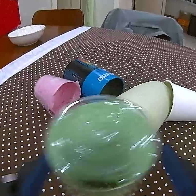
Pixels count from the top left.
The depth of the dotted tablecloth at (132,53) is 19.3 in.
The white cup at (188,102) and the spot at (75,195) sit about 9.0 in from each other.
Along the camera's viewing axis, the white cup at (188,102) is 9.1 in out.
From the lens, the spot at (175,8) is about 149.8 in away.
